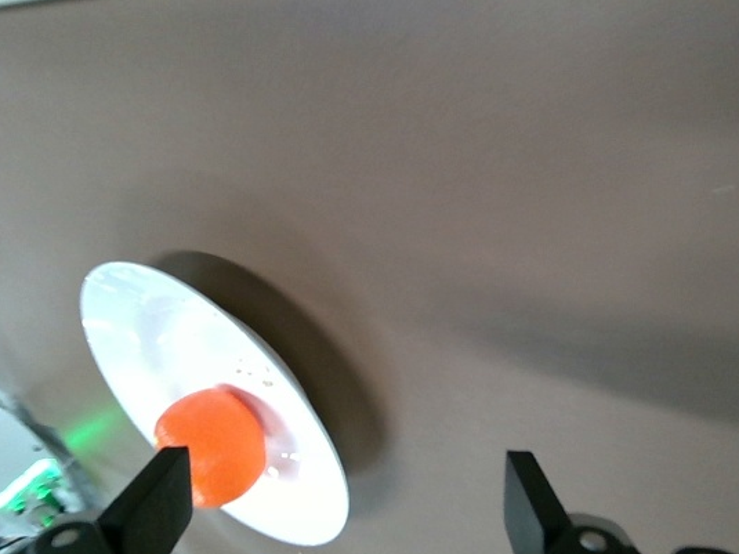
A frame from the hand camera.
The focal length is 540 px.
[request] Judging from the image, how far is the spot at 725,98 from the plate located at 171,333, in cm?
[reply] 33.0 centimeters
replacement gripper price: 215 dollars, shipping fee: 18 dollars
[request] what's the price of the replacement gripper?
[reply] it's 215 dollars.
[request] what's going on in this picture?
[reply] a robot gripper's camera is looking at a white plate with a round orange object on it, against a plain greyish-brown surface, with a green glow off to the left.
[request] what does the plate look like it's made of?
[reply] it looks like glossy ceramic, or maybe a shiny plastic.
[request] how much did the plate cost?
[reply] i can't tell what it cost from the photo.
